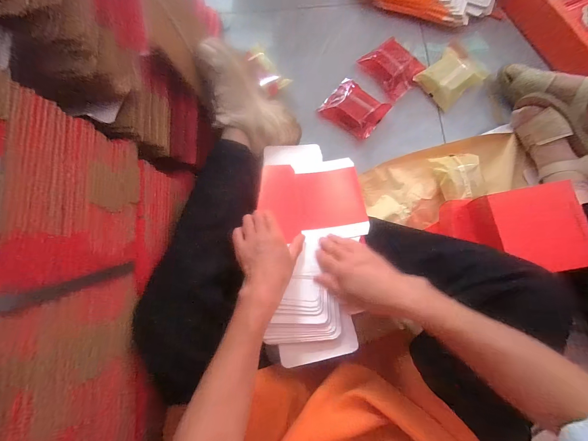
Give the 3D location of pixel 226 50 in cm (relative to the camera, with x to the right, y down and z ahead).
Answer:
(-12.5, -31.6, 50.6)

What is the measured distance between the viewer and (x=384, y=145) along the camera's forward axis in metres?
0.607

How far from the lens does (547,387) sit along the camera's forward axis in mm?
245

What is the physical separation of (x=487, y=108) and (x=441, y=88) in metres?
0.115

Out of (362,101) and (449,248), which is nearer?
(449,248)

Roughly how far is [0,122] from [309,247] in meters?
0.349

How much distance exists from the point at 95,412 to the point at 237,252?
0.221 meters

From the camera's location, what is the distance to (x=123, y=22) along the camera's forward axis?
0.338m

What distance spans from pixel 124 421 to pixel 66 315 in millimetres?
153

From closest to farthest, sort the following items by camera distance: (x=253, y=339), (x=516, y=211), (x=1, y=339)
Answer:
(x=1, y=339) → (x=253, y=339) → (x=516, y=211)

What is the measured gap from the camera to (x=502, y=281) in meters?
0.320

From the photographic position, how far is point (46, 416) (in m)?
0.234

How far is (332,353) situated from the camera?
0.375 metres

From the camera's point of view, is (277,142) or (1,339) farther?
(277,142)

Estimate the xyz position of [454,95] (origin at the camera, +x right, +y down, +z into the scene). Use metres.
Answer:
(0.359, -0.279, 0.608)

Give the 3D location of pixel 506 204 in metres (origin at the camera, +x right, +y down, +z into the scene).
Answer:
(0.297, -0.023, 0.379)

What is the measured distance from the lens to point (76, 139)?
0.987 feet

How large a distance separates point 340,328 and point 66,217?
0.344 meters

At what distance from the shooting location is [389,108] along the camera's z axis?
59.1 cm

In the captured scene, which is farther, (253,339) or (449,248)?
(449,248)

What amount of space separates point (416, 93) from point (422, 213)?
28.7cm

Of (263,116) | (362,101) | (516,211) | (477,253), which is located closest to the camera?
(477,253)

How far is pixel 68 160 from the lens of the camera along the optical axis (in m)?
0.286
